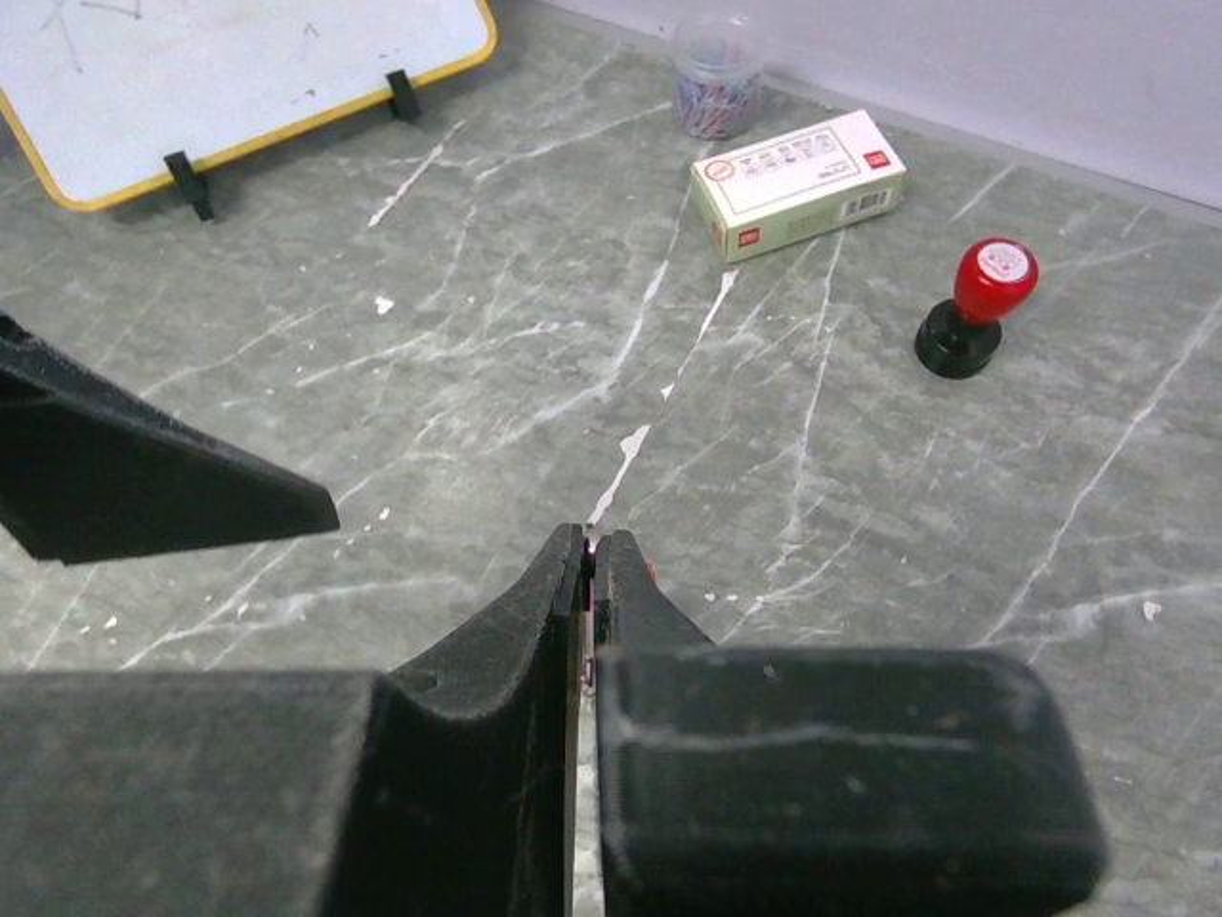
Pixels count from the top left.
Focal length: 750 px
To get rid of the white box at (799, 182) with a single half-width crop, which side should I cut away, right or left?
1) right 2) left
1) right
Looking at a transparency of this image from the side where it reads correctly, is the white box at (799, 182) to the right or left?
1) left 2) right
2) right
